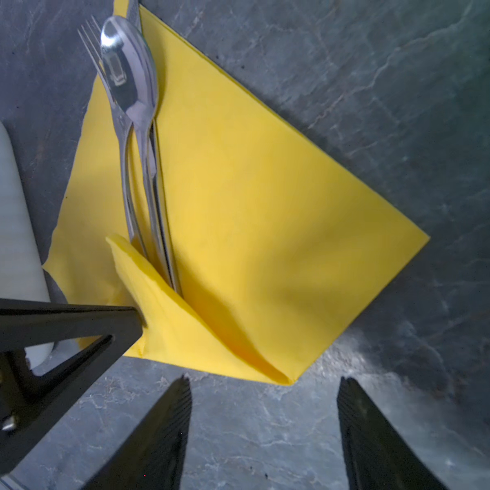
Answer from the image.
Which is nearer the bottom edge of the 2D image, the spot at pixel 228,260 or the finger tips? The finger tips.
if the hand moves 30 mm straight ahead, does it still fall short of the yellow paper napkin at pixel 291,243 Yep.
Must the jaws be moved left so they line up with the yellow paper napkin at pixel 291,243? Nope.
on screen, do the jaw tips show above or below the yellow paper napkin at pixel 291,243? Below.
